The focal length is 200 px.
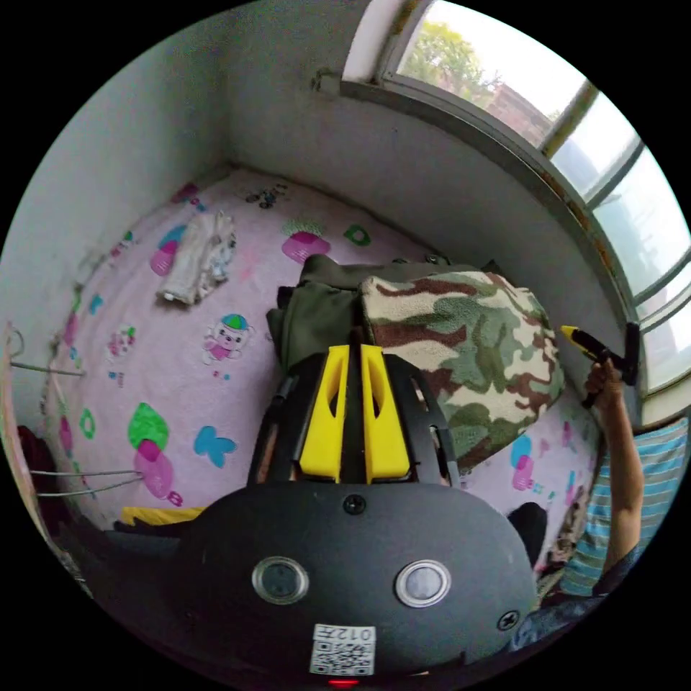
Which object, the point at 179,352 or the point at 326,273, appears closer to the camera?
the point at 326,273

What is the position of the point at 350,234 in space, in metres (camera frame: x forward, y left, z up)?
(0.659, -0.012, 0.419)

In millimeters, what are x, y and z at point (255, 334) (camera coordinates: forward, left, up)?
(499, 240, 44)

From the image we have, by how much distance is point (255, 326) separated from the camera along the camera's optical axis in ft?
1.654

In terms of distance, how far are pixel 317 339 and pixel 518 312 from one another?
37.6 cm

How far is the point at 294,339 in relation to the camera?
0.902 ft

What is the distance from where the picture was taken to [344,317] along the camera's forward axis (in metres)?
0.298

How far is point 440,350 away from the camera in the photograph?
0.872ft

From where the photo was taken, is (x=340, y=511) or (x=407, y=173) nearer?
(x=340, y=511)

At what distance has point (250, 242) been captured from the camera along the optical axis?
574 mm

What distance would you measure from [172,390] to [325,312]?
0.465 metres

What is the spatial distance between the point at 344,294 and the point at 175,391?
1.606 feet

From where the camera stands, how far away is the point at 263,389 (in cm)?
46.4

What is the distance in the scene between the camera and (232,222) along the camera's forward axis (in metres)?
0.564

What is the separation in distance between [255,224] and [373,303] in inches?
24.55

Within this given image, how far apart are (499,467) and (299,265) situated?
0.951 metres

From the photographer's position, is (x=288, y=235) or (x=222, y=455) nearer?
(x=222, y=455)

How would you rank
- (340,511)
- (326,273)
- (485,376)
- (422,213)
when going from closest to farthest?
1. (340,511)
2. (485,376)
3. (326,273)
4. (422,213)

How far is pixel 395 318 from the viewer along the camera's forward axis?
0.278 meters

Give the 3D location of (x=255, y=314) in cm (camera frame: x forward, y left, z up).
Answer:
(51.3, 24.8, 9.8)

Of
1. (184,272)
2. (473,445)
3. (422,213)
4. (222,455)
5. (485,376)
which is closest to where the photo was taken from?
(473,445)

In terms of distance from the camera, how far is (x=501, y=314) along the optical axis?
28.1 cm

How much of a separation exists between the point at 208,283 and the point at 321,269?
1.286 feet
